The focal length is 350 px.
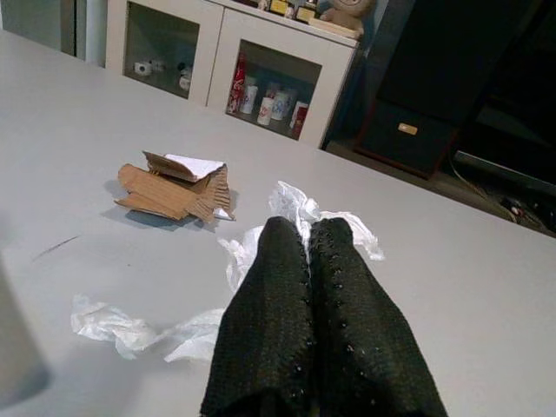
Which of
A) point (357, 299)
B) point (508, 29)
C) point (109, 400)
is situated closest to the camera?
point (357, 299)

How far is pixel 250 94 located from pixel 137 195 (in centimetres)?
83.2

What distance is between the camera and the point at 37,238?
244 mm

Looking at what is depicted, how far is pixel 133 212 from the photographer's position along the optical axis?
11.88 inches

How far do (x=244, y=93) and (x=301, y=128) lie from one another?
0.20m

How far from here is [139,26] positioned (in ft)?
3.42

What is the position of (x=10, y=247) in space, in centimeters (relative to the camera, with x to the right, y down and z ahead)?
(-17.5, 2.8, 23.0)

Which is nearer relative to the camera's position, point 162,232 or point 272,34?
point 162,232

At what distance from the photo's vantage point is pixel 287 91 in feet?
3.43

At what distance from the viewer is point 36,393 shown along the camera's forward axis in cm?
16.1

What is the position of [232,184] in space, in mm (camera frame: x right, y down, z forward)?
(-51, -23, 397)

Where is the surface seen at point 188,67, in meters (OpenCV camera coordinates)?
(-0.287, -0.444, 1.125)

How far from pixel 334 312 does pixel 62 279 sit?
0.22 m

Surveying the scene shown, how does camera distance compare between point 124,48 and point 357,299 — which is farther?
point 124,48

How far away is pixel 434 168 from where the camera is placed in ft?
3.18

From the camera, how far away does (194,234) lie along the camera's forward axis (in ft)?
0.98

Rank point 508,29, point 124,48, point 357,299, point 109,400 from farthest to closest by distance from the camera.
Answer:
point 124,48 > point 508,29 > point 109,400 > point 357,299

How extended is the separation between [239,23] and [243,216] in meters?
0.77

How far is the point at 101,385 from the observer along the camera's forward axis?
171 mm

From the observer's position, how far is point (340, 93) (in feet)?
3.10

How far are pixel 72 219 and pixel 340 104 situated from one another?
0.89m

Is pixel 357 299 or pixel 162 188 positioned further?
pixel 162 188
